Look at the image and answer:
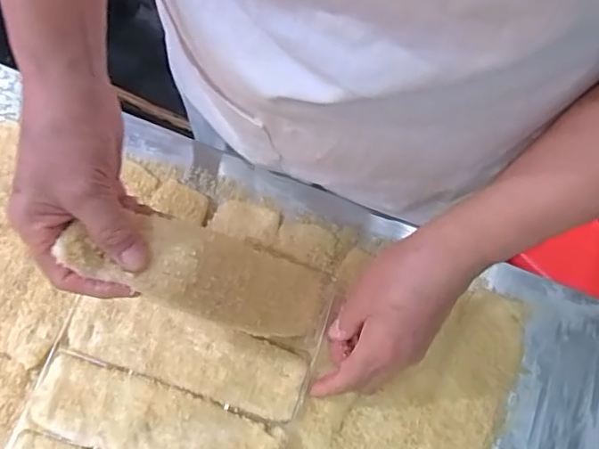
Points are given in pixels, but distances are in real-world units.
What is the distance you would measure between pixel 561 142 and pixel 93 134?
10.89 inches

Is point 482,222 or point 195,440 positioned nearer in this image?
point 482,222

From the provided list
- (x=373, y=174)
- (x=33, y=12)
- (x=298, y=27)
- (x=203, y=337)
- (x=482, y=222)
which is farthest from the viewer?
(x=203, y=337)

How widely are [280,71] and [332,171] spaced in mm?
119

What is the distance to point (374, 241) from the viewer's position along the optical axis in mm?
516

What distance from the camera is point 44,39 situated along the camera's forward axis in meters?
0.329

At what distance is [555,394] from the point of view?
47.6cm

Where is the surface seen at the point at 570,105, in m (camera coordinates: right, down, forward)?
(0.161, -0.071, 0.345)

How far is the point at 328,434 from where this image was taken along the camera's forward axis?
45.5 cm

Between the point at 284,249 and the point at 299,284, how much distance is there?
72mm

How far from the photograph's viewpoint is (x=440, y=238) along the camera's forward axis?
382 mm

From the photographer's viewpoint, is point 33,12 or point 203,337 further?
point 203,337

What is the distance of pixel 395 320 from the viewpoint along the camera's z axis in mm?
390

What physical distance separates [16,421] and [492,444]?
14.95 inches

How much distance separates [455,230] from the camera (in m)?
0.378

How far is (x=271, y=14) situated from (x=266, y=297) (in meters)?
0.200

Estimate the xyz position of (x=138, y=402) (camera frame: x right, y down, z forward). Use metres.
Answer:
(-0.124, 0.137, 0.447)

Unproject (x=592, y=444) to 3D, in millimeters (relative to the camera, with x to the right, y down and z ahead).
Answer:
(235, 176, 465)

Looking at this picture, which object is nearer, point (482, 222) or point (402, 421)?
point (482, 222)

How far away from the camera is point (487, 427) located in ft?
1.506

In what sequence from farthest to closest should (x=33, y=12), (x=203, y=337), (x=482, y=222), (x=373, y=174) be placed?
(x=203, y=337) > (x=373, y=174) > (x=482, y=222) > (x=33, y=12)

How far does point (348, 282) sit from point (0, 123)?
1.159 feet

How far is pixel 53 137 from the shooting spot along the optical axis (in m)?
0.330
